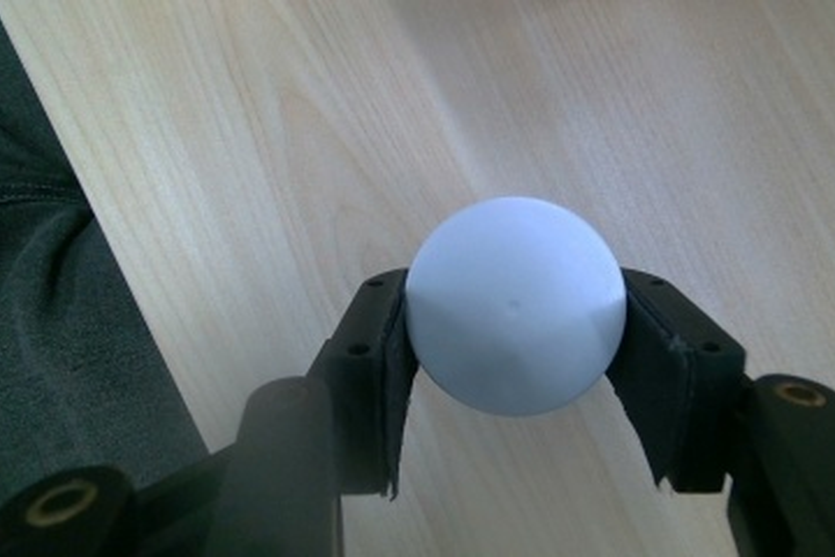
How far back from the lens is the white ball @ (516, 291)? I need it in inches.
3.5 in.

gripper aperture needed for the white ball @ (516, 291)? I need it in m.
0.039 m.

